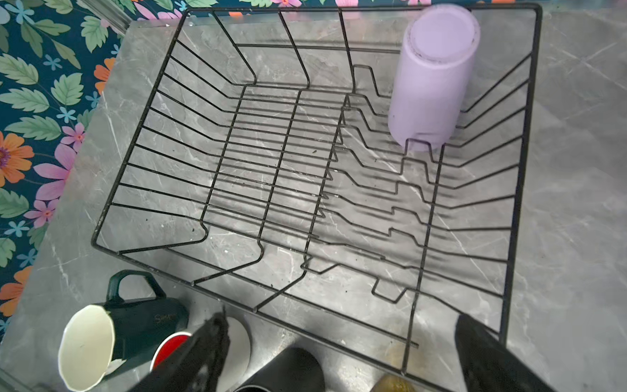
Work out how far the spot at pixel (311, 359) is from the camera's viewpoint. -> 31.1 cm.
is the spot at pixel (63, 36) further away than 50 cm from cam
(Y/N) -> Y.
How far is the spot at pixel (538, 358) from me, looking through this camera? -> 23.5 cm.
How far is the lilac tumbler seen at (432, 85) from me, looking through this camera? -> 19.4 cm.
